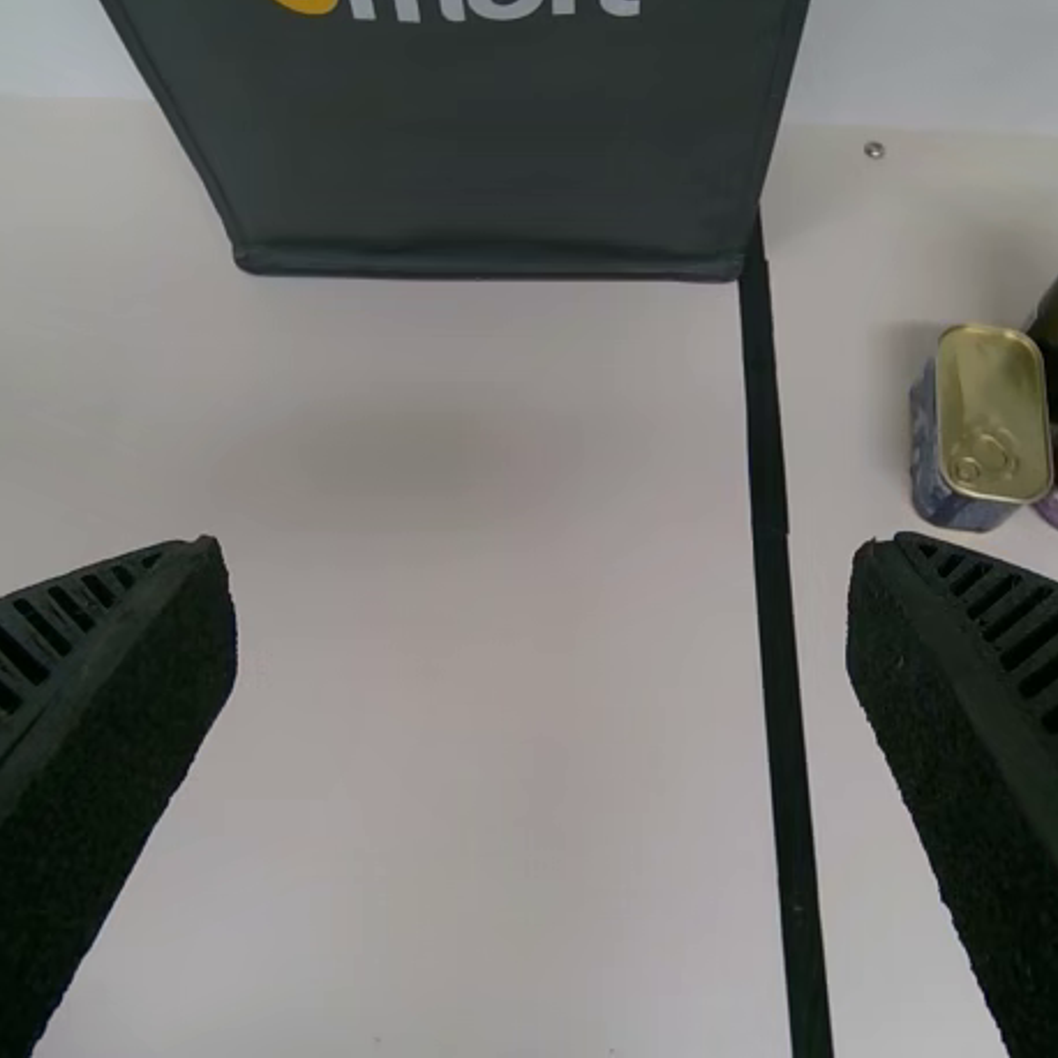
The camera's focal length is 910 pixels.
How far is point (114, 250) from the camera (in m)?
0.526
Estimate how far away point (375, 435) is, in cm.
48.3
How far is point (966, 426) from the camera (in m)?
0.451
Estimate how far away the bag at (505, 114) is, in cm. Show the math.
Real span ≈ 28.7 cm
Opposite edges: (167, 114), (779, 114)
Apparent span = 779 - 167 = 612 px
Distance from the camera = focal length × real span / apparent span = 910 × 28.7 / 612 = 42.7 cm
